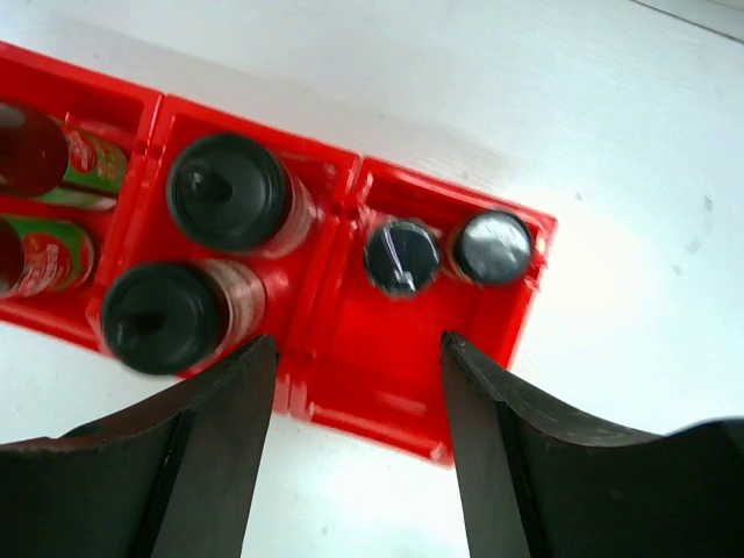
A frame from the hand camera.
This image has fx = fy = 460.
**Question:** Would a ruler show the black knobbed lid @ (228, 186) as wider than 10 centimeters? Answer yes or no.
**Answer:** No.

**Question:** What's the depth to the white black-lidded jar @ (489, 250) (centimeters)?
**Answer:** About 24.0 centimeters.

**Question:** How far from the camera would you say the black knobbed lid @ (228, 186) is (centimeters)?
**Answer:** I'd say 23.5 centimeters.

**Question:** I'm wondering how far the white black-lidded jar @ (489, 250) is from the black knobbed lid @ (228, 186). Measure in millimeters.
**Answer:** 139 millimeters

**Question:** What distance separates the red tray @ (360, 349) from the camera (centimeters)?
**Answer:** Roughly 34.8 centimeters.

